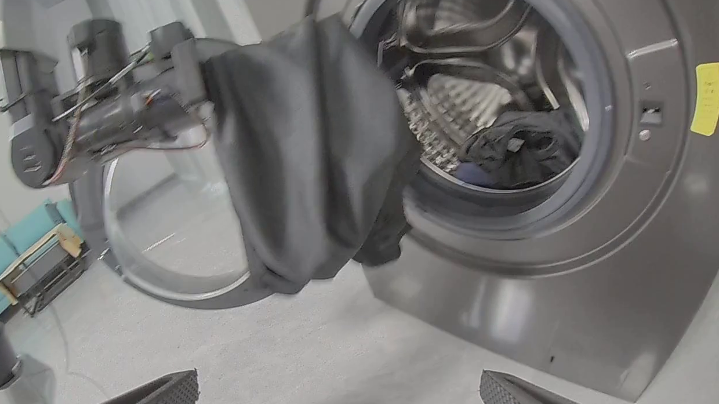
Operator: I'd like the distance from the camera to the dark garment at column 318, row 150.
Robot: It's 214 mm away.
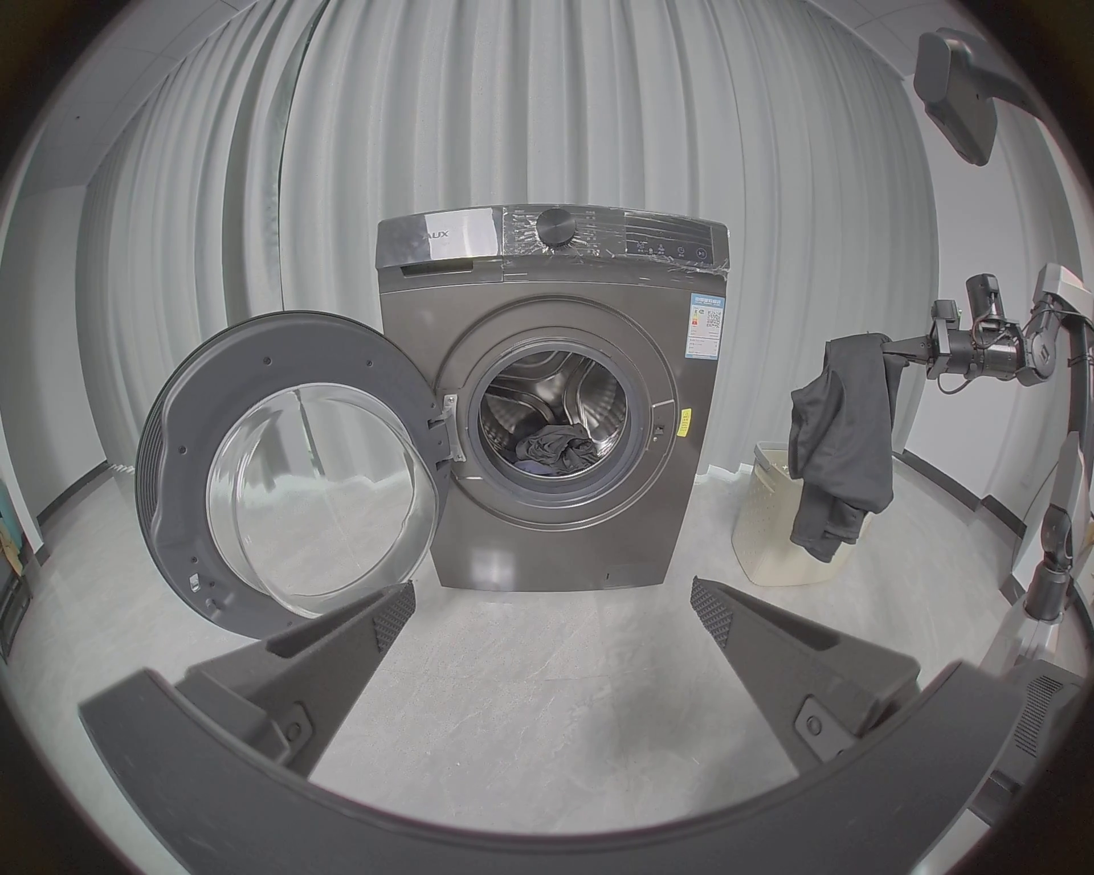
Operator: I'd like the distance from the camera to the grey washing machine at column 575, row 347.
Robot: It's 481 mm away.
